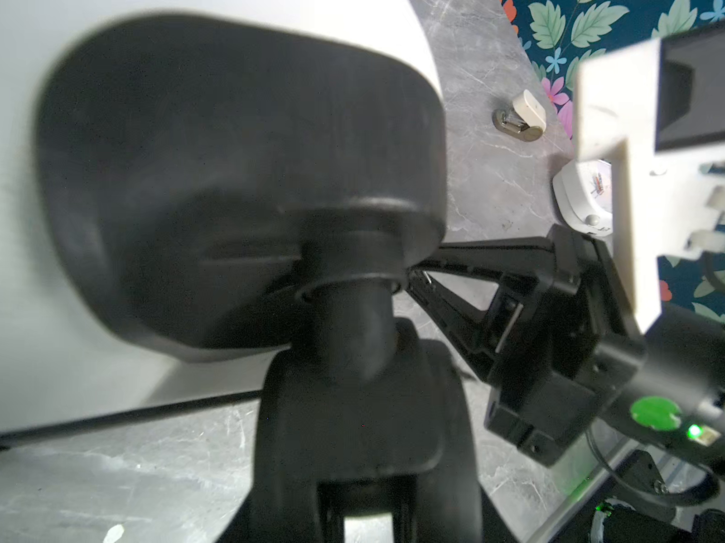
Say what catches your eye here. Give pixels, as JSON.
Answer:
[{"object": "wheel", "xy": [242, 154]}]

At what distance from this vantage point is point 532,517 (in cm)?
28.3

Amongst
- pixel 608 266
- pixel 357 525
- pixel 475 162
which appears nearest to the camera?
pixel 357 525

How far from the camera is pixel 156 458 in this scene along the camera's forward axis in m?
0.219

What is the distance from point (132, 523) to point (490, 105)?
544 mm

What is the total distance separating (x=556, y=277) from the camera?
0.368 feet

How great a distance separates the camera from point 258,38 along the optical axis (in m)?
0.050

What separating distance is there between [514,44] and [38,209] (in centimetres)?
61.0

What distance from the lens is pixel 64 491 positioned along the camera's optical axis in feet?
0.664

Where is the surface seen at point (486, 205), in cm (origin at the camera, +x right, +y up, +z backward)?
(15.3, 7.5, -36.8)

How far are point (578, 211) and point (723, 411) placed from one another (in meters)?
0.337

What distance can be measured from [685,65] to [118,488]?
13.64 inches

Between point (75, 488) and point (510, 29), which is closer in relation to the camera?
point (75, 488)

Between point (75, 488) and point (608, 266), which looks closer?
point (608, 266)

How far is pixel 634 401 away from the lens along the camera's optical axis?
0.110 m

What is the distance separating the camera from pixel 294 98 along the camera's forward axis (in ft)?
0.165

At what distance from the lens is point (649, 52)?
8.9 cm

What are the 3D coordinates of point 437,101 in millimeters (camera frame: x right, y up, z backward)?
(16, 33, -63)
